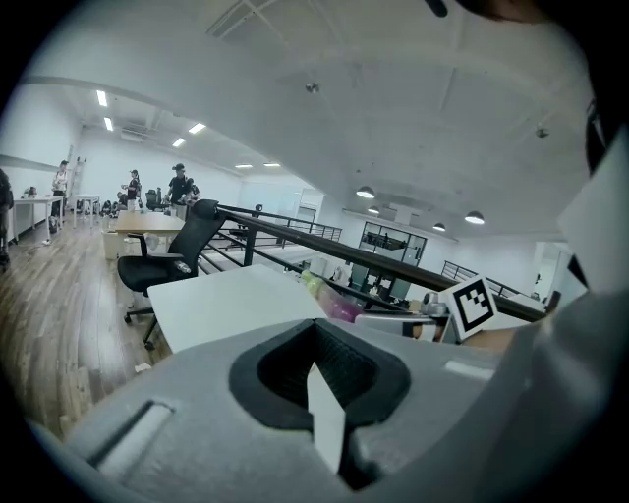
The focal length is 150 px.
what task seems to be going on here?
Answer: unclear, maybe handling things at a table
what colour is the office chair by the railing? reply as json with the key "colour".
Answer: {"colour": "black"}
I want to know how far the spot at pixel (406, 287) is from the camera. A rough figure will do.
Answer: 7.1 meters
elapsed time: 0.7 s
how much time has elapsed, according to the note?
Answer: the note says 0.7 s have elapsed.
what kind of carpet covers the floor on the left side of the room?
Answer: no carpet, it's wood-look planks
